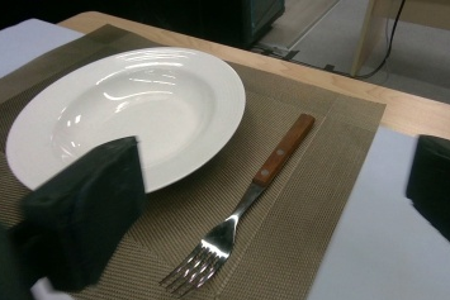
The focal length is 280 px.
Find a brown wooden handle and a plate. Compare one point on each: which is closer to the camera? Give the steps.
Brown wooden handle: pixel (298, 132), depth: about 26.9 cm
Plate: pixel (157, 94), depth: about 31.4 cm
Depths: 26.9 < 31.4
Answer: brown wooden handle
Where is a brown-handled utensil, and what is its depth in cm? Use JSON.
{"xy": [199, 267], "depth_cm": 19.5}
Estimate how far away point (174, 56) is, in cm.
32.2
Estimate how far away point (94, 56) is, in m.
0.40
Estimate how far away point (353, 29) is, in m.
1.91
